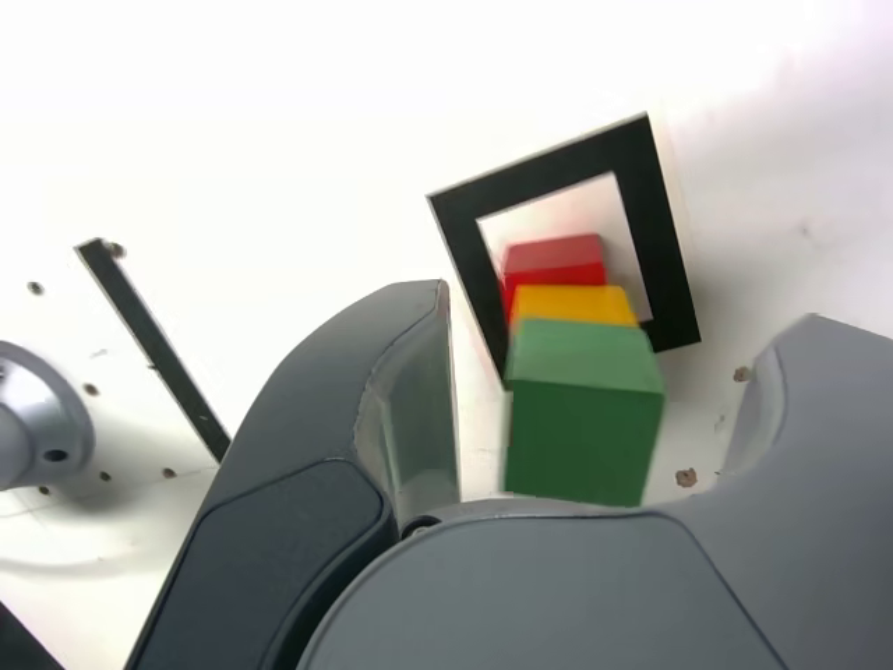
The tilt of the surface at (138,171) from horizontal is 0 deg.
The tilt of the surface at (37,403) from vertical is 58 deg.
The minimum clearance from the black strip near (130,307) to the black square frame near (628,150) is 17.2 cm.
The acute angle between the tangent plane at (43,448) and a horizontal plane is 35 deg.
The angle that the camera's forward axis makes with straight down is 27 deg.
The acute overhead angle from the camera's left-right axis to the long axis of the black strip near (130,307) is 67 deg.
